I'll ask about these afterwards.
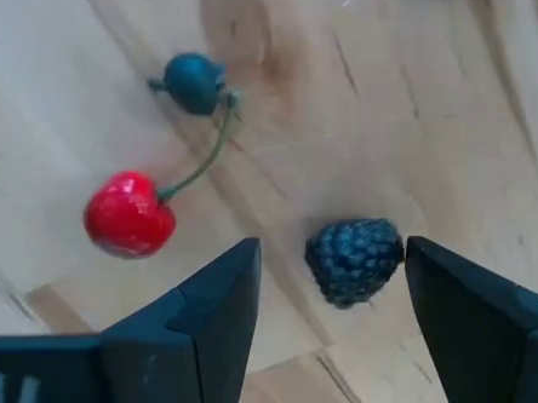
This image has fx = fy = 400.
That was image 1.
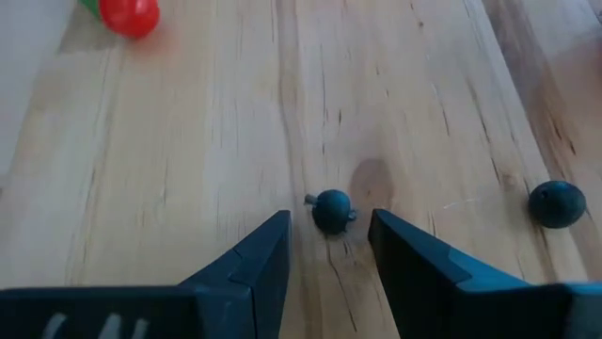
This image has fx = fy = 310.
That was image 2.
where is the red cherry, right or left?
Left.
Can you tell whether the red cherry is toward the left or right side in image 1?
Left.
